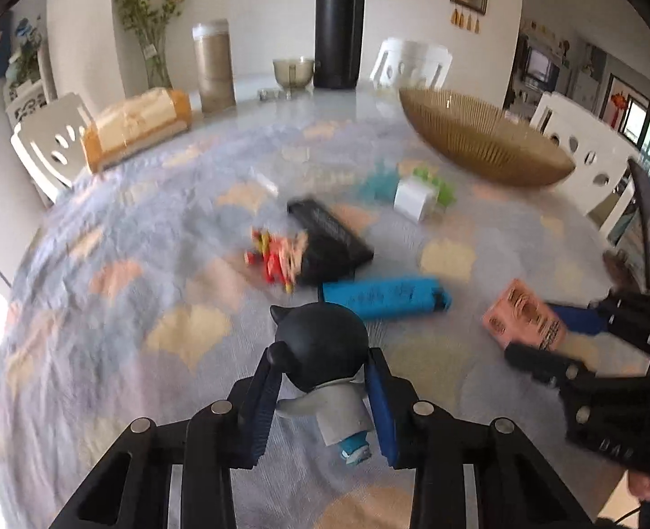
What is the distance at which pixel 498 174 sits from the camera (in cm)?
25.0

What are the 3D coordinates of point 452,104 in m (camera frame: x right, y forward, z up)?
(0.213, 0.375, 0.273)

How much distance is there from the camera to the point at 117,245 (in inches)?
7.74

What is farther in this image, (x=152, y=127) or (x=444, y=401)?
(x=152, y=127)

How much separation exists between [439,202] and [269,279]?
0.586 ft

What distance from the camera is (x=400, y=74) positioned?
0.772 meters

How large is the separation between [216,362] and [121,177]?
12.26 inches

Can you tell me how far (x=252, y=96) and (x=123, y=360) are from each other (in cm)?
60.8

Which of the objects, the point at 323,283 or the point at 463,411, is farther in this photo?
the point at 323,283

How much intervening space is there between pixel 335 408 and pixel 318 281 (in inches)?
3.28

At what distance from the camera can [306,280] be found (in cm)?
16.5

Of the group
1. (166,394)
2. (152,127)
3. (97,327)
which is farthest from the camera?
(152,127)

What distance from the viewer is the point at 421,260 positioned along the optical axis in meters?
0.197

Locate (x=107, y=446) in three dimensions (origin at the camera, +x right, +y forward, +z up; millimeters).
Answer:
(-120, 91, -97)

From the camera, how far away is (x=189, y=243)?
0.654 feet

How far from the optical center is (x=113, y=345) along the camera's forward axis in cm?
13.5

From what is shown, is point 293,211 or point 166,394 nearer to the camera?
point 166,394

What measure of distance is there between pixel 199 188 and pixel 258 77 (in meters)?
0.768

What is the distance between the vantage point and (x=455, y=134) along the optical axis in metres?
0.240

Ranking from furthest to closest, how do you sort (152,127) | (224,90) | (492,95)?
(492,95), (224,90), (152,127)

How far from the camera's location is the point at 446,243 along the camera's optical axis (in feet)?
0.692

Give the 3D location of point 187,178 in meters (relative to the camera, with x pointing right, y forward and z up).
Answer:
(-0.152, 0.270, 0.098)

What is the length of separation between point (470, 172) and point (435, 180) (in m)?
0.087
